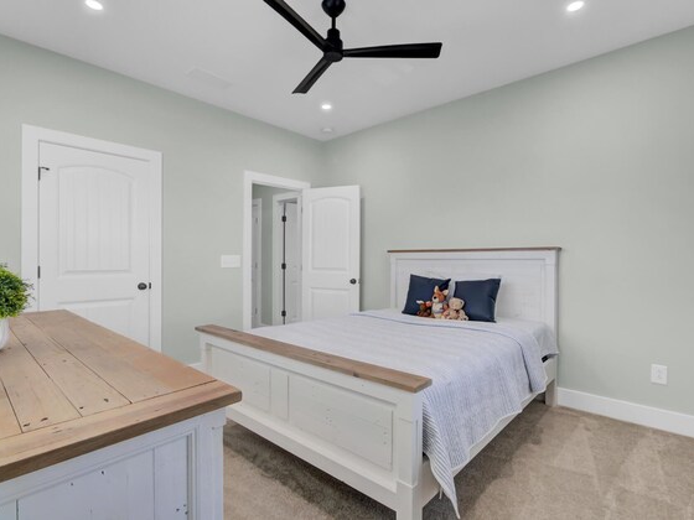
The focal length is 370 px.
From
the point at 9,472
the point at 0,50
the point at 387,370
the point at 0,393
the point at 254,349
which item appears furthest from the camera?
the point at 0,50

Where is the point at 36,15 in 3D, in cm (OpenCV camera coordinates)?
(-196, -154, 235)

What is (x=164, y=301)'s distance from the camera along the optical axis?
11.0 feet

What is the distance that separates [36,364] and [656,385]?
11.3ft

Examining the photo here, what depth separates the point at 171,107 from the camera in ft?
11.1

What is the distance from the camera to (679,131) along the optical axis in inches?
96.1

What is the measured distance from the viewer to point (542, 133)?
302 cm

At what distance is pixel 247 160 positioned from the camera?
3961 mm

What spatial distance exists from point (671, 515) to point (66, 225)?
4.07m

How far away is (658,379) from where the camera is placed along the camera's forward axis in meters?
2.52

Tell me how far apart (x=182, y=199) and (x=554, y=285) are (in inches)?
131

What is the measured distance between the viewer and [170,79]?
316 centimetres

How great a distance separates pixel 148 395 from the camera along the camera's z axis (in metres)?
0.83

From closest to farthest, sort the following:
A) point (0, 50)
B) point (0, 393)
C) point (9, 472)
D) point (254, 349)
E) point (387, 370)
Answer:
1. point (9, 472)
2. point (0, 393)
3. point (387, 370)
4. point (254, 349)
5. point (0, 50)

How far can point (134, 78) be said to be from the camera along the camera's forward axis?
3141 millimetres

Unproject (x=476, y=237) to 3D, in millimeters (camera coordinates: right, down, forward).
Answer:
(1207, -213, 3404)

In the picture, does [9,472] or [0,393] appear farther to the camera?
[0,393]

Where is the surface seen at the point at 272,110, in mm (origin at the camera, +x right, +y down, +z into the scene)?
(-773, -1542, 3804)

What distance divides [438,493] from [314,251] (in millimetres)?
3068

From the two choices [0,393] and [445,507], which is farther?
[445,507]

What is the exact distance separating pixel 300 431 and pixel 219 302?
2.15 m

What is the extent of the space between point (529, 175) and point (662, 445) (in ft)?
6.87
